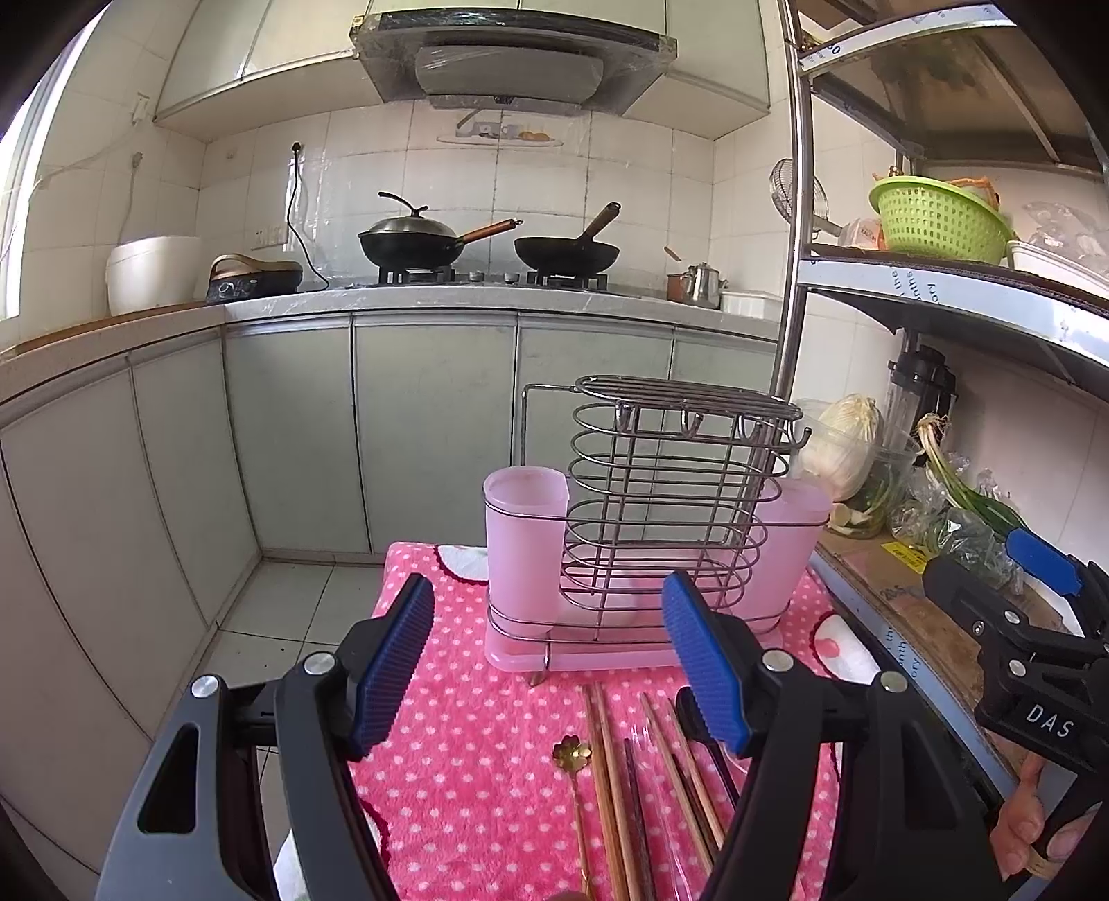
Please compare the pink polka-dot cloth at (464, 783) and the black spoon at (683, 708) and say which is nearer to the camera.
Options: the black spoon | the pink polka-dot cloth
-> the pink polka-dot cloth
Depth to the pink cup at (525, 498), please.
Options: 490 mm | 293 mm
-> 293 mm
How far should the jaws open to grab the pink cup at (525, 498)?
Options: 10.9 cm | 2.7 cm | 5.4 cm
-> 5.4 cm
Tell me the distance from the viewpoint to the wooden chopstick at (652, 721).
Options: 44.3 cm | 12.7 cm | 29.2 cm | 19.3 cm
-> 29.2 cm
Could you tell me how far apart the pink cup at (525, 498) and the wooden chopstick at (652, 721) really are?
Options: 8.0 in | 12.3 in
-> 8.0 in
